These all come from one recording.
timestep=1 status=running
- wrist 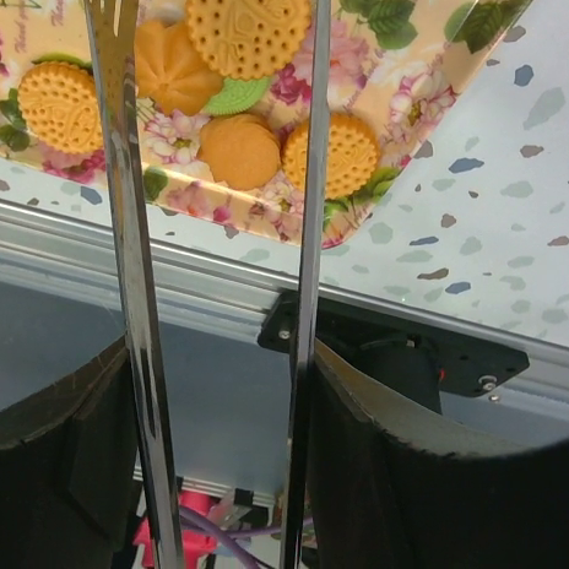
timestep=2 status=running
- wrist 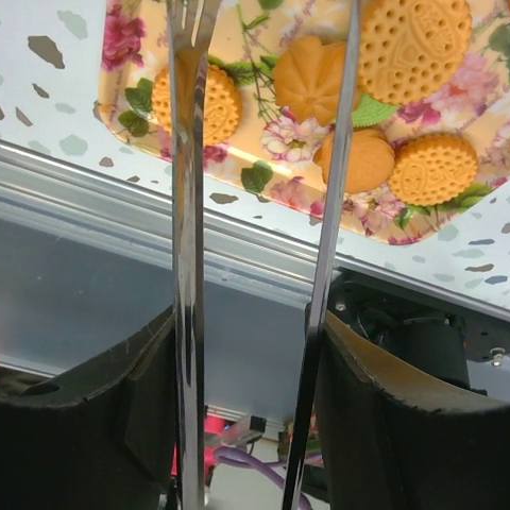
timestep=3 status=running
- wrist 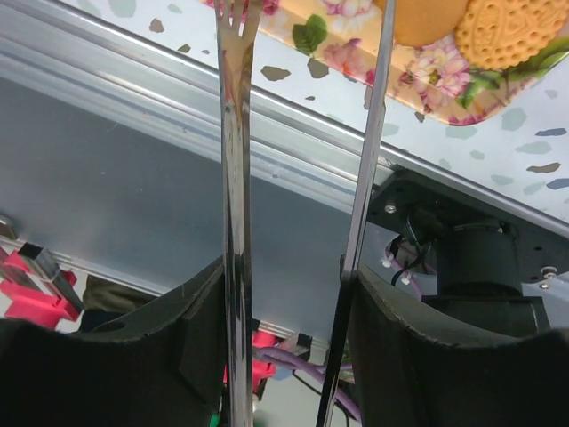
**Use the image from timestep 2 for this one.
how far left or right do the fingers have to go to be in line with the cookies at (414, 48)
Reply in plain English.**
About 6.7 cm right.

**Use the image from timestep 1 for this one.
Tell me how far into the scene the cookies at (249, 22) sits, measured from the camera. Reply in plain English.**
It's 18.2 cm away.

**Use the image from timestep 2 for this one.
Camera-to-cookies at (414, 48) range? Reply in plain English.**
Somewhere near 16.5 cm.

